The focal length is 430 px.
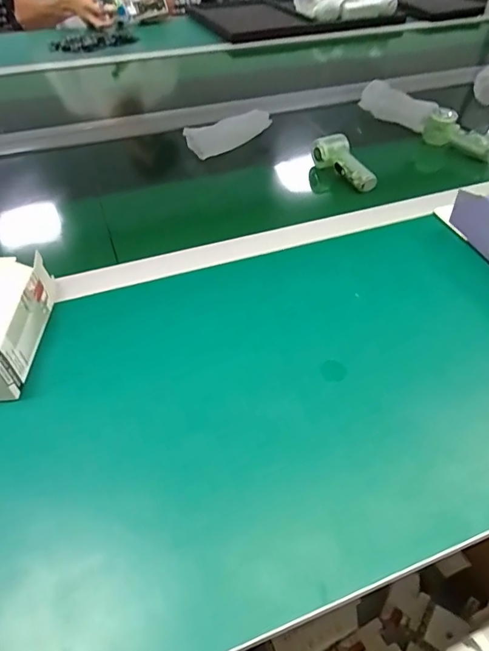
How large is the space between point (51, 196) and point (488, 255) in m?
0.77

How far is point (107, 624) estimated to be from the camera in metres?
0.48

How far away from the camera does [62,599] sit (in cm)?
48.2

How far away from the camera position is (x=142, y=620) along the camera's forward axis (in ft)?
1.60

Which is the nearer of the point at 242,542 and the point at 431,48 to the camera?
the point at 242,542

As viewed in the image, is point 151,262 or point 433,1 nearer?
point 151,262

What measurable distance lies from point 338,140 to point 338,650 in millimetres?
712

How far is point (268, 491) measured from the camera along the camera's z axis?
21.07 inches

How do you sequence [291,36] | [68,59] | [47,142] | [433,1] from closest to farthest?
[47,142], [68,59], [291,36], [433,1]

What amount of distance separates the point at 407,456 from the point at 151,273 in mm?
369

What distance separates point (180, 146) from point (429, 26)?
97.4cm

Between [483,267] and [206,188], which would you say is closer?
[483,267]

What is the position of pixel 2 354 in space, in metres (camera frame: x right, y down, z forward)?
(-0.201, 0.024, 0.360)

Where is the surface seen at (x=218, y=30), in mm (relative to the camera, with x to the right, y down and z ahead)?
(-88, -983, 1444)

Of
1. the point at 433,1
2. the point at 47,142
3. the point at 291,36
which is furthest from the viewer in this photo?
the point at 433,1

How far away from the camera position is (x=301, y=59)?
1277 mm

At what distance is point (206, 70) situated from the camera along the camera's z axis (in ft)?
3.87

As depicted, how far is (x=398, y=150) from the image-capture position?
0.76 m

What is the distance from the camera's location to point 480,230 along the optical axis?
504 mm

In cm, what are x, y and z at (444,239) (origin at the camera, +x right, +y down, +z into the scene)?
(24.1, -10.4, 52.3)

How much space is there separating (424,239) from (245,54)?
3.006 ft

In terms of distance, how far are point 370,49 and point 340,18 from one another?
140mm

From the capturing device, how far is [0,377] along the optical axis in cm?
36.1
